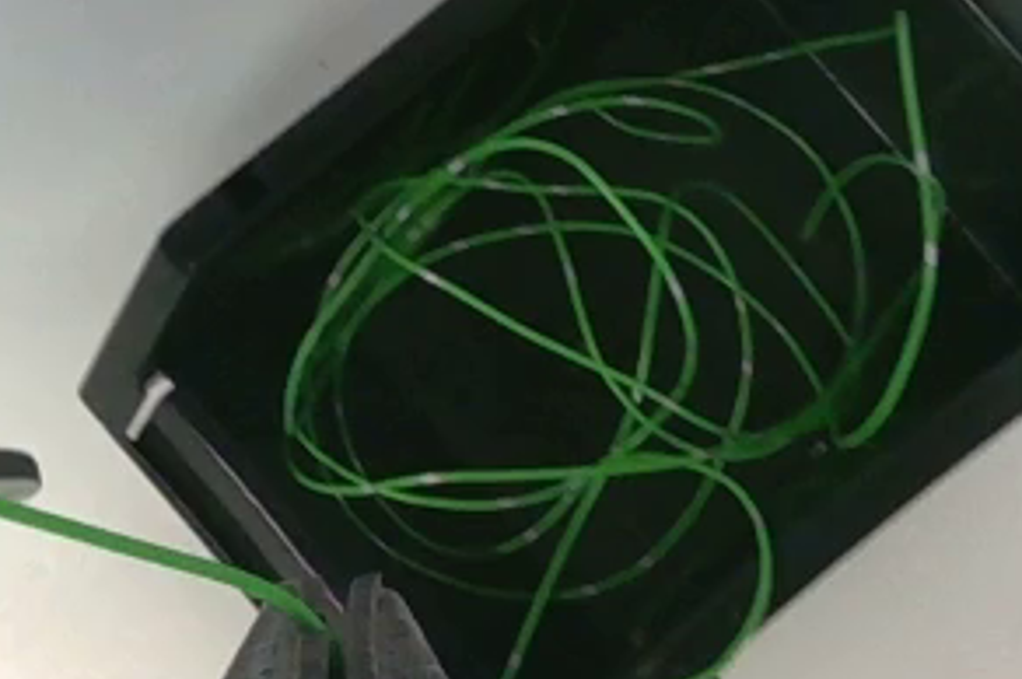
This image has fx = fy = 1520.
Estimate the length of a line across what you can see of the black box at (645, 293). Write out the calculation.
Actual size ≈ 11.6 cm
Opposite edges: (420, 25), (855, 542)
Size in the image = √((855 - 420)² + (542 - 25)²) = 676 px
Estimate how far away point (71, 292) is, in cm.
35.1
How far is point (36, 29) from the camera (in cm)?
35.3
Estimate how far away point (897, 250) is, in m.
0.321
